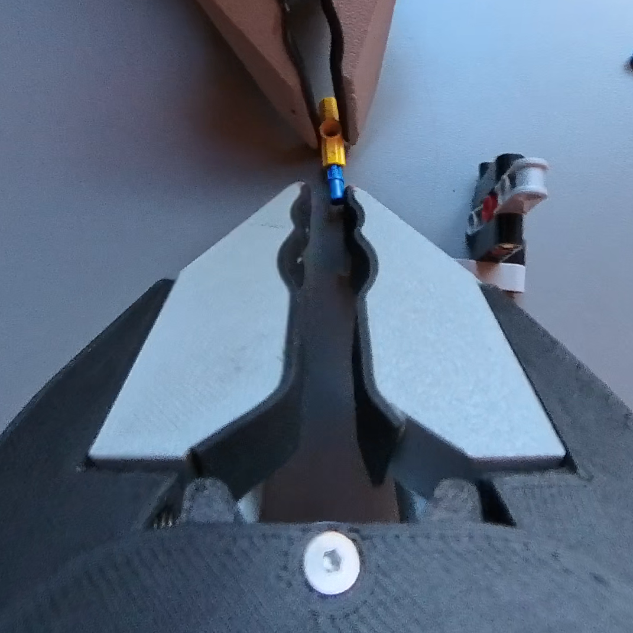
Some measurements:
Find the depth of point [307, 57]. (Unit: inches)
6.2

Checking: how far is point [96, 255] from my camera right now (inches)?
6.3

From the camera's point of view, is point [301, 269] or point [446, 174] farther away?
point [446, 174]

